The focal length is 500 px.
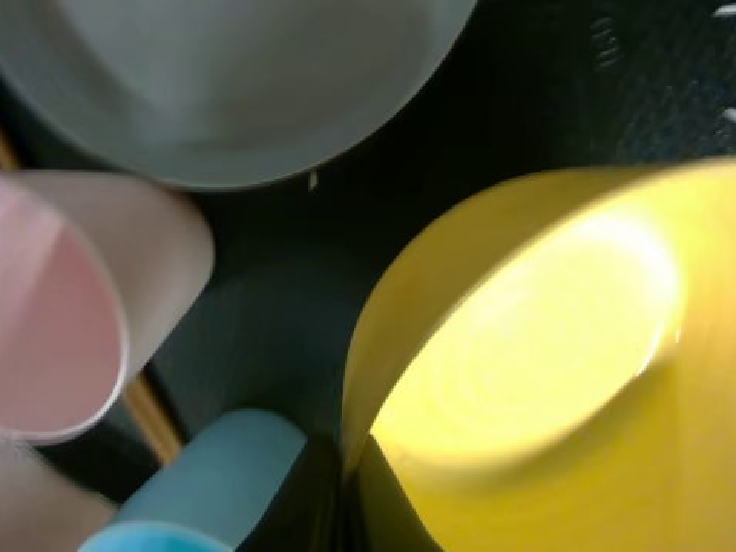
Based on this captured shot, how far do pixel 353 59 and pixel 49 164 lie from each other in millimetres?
133

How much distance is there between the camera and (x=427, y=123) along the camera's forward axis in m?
0.18

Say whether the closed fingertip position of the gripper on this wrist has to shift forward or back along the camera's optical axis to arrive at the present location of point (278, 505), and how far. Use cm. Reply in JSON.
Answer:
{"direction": "back", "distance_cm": 3.0}

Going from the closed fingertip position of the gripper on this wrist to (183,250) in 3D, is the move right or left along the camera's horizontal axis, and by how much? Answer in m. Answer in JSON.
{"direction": "left", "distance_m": 0.059}

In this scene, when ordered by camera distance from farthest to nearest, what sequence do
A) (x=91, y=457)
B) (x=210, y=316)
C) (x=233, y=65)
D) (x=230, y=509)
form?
(x=91, y=457) > (x=210, y=316) > (x=233, y=65) > (x=230, y=509)

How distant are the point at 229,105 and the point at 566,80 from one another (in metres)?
0.12

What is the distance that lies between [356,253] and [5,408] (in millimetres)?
124

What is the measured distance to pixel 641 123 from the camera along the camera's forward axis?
0.17m

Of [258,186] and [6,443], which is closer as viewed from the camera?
[258,186]

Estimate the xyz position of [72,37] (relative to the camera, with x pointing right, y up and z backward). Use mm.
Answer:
(-112, 90, -181)

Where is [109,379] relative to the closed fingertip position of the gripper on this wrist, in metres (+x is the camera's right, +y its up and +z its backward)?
(-0.065, 0.006, -0.037)

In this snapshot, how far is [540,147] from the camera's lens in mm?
176

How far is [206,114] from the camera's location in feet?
0.61

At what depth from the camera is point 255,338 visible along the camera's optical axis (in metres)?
0.21

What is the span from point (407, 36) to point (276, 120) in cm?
5.4

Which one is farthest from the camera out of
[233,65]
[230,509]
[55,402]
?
[233,65]

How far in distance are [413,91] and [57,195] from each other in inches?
4.33

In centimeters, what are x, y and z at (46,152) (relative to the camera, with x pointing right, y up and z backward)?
(-13.3, 5.1, -19.7)

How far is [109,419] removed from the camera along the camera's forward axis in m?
0.23

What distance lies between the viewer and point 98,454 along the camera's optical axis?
23.5cm

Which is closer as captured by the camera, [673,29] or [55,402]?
[55,402]

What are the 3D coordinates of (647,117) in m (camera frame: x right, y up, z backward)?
(0.093, 0.053, -0.170)

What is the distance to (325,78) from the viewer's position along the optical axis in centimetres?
17.7

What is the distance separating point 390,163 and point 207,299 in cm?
9.5

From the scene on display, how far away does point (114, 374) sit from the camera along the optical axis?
132mm

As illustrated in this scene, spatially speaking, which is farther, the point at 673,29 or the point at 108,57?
the point at 108,57

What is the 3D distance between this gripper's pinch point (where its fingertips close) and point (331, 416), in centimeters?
12.7
